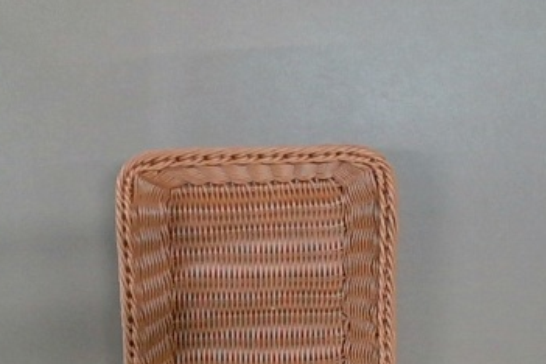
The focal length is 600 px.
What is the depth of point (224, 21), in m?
0.554
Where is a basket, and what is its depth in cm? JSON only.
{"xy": [259, 330], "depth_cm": 58.9}
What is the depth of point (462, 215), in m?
0.580
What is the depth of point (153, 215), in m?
0.554
